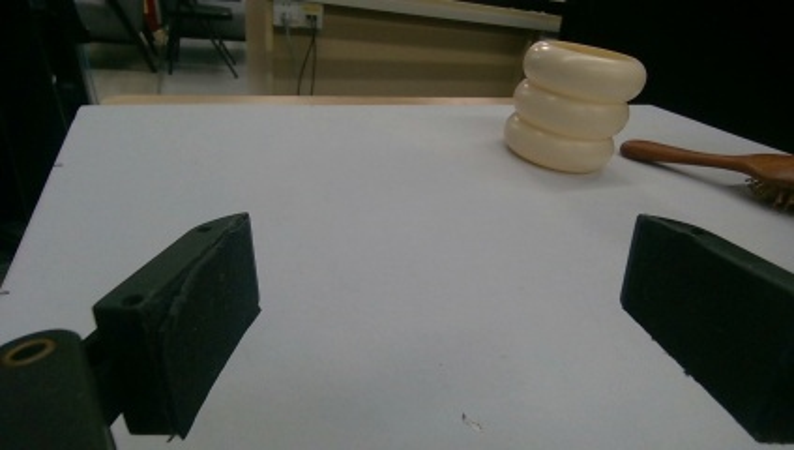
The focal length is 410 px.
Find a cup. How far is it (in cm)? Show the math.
Location: (583, 81)
Opposite edges: (516, 90), (626, 122)
Apparent size = √((626 − 516)² + (122 − 90)²) = 115 px
Physical size ≈ 9.9 cm
Distance from the camera = focal length × physical size / apparent size = 410 × 9.9 / 115 = 35.3 cm
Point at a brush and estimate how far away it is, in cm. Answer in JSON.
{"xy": [768, 167], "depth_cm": 36.2}
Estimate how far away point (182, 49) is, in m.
3.410
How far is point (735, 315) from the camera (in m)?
0.075
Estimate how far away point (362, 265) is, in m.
0.218
